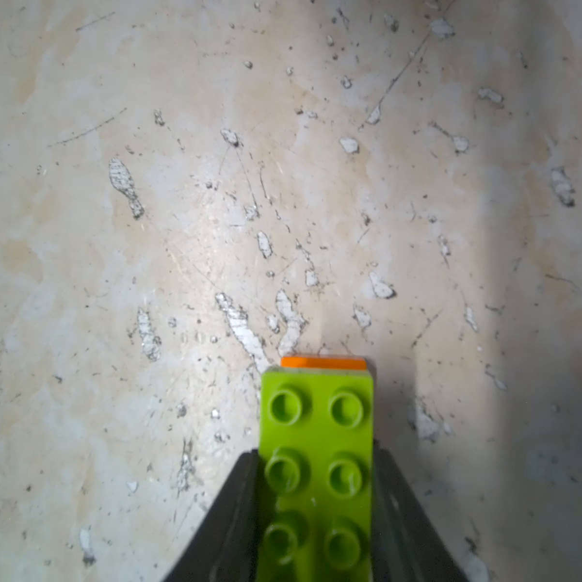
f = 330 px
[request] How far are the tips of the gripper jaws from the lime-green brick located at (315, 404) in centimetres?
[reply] 2.4cm
